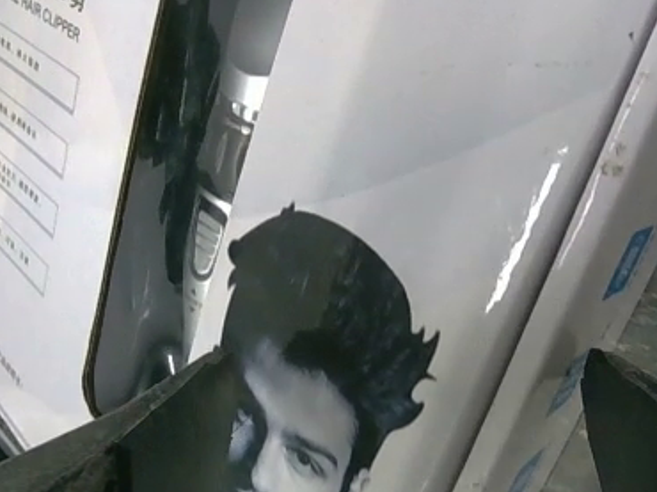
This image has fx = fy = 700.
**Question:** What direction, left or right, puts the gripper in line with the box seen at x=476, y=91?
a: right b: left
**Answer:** a

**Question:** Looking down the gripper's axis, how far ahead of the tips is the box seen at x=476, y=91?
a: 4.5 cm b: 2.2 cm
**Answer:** b

